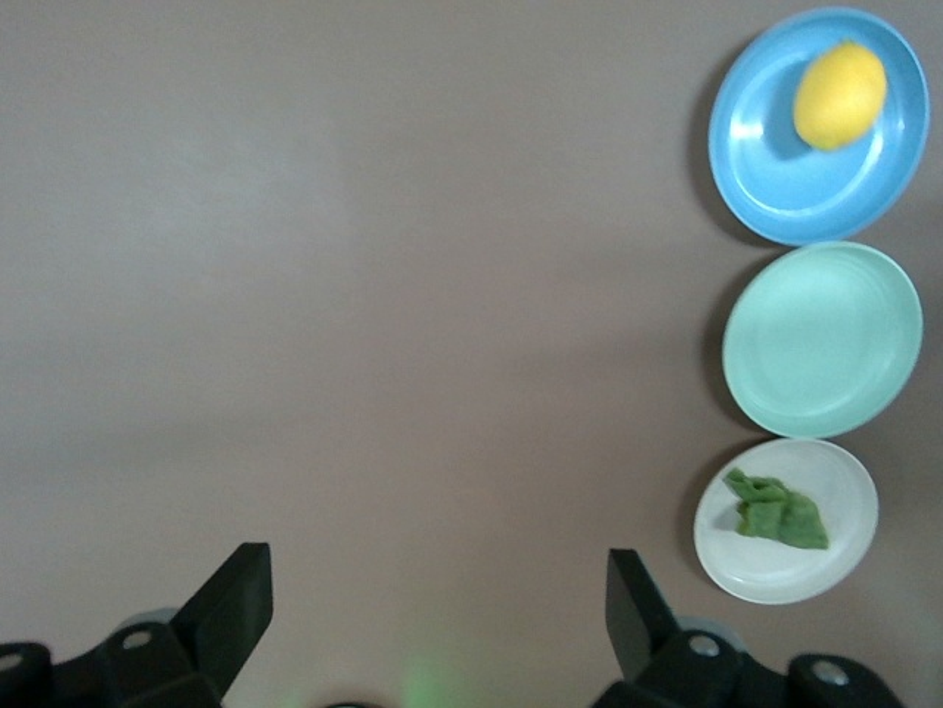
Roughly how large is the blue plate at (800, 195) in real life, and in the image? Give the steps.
True span ≈ 20.0 cm
Opposite edges: (744, 51), (894, 201)
Span in the image = sqrt((894 - 744)^2 + (201 - 51)^2) = 212 px
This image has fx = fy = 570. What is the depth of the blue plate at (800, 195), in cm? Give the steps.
Distance = focal length * true span / span in the image = 570 * 20.0 / 212 = 53.8 cm
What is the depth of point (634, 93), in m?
0.518
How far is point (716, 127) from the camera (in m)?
0.509
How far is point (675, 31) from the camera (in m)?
0.507
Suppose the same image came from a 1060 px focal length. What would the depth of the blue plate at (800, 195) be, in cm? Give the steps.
Distance = focal length * true span / span in the image = 1060 * 20.0 / 212 = 100.0 cm
